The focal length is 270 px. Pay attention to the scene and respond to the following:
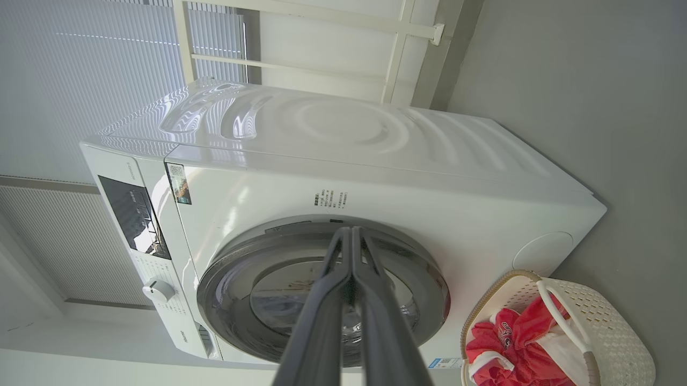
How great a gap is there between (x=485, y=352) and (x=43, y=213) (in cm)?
259.3

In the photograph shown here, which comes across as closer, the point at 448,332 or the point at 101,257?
the point at 448,332

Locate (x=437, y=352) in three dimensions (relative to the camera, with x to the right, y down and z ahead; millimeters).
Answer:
(262, 380, 707)

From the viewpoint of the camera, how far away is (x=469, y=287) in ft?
1.772

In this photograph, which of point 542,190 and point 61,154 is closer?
point 542,190

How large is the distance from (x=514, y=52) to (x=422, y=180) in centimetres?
64.8

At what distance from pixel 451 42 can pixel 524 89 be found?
0.449m

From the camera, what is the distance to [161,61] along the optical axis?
1.300m

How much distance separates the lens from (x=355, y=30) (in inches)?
47.07

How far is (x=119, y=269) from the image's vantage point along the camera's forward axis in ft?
6.671

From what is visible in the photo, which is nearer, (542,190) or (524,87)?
(542,190)

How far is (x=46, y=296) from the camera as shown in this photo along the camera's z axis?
1986mm

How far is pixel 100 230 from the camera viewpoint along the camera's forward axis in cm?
180.5

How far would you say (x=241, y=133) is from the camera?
0.478 m

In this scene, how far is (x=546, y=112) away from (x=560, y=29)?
189mm

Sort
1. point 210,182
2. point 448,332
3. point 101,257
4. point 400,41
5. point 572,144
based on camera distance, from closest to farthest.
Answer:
point 210,182
point 572,144
point 448,332
point 400,41
point 101,257

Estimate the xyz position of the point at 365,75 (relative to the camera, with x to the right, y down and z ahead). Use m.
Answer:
(0.125, -0.686, 1.310)

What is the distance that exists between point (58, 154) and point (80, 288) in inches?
51.06

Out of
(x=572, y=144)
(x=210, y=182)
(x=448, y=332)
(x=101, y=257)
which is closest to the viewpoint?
(x=210, y=182)

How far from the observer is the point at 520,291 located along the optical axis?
1.697 ft

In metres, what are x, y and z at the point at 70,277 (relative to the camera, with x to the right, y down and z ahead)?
(-2.194, 0.530, 2.071)

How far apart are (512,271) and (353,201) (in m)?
0.325

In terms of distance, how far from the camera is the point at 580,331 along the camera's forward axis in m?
0.339
